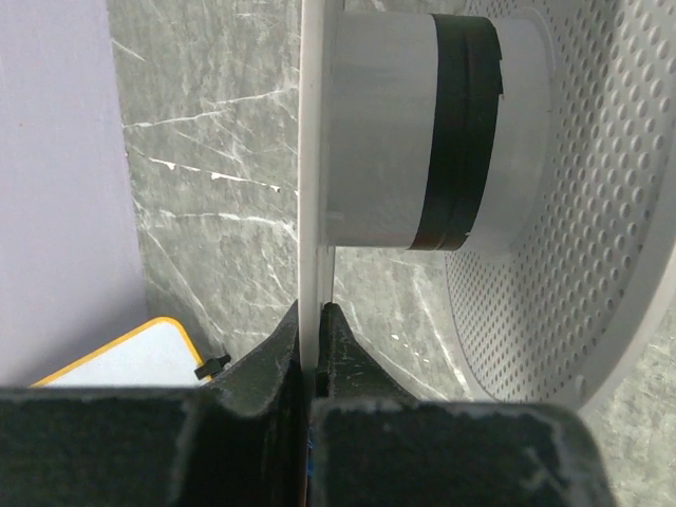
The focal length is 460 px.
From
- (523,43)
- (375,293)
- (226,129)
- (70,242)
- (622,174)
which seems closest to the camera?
(622,174)

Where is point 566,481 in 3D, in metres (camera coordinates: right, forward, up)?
(0.016, 0.031, -0.015)

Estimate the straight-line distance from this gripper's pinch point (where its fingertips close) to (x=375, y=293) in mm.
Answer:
223

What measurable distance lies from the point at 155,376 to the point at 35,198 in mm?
232

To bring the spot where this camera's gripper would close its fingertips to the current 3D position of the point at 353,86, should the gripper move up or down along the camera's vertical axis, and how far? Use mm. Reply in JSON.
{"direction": "up", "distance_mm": 61}

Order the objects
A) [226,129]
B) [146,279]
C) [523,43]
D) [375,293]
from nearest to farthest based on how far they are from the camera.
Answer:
[523,43], [375,293], [226,129], [146,279]

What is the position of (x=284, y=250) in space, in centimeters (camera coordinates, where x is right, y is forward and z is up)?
(-4.9, 42.1, 0.2)

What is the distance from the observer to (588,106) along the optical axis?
108 mm

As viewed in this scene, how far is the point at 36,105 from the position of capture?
1.528 ft

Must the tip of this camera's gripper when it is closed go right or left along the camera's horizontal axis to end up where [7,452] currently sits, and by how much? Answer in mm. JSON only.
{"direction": "left", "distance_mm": 18}

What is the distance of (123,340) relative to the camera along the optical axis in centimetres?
51.0

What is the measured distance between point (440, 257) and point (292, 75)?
184mm

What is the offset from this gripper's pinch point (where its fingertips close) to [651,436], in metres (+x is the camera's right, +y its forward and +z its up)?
(0.194, 0.121, -0.092)

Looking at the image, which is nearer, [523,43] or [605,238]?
[605,238]

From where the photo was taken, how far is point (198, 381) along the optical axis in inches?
20.34

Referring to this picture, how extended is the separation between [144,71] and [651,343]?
50.4cm

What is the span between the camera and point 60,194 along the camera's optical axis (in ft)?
1.656

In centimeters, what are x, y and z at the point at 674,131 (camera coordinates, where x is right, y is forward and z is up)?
(6.3, 8.5, 2.3)

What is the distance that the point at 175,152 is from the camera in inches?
18.95

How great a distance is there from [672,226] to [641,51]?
0.124 feet

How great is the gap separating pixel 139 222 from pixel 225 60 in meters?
0.259

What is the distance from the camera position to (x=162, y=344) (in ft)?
1.695

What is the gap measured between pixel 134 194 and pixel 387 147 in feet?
1.667

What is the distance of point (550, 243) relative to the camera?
122 millimetres

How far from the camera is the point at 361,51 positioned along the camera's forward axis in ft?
0.390

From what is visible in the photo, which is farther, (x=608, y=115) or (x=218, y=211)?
(x=218, y=211)

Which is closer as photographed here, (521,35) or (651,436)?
(521,35)
